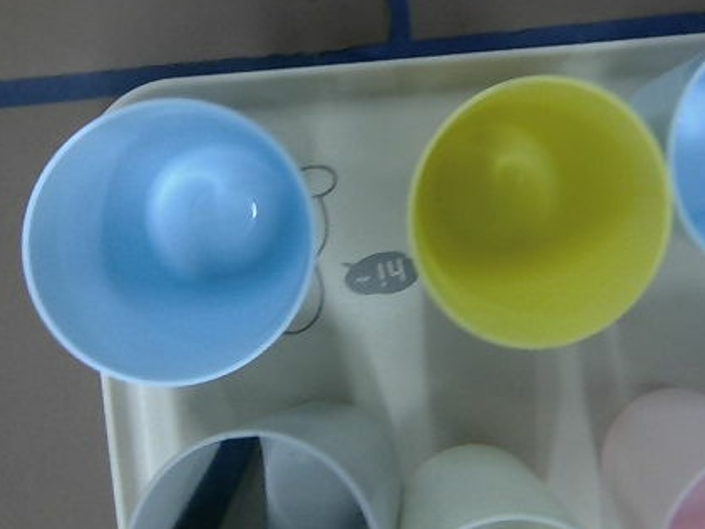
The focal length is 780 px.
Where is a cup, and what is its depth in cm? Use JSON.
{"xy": [541, 215], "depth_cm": 28.8}
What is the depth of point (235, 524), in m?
0.124
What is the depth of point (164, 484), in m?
0.257
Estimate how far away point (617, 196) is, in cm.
24.1
